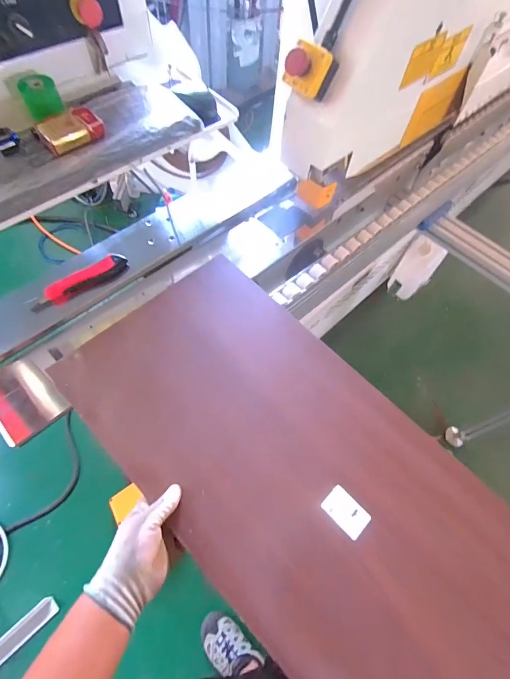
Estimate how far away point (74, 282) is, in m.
0.644
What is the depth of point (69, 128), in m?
0.590
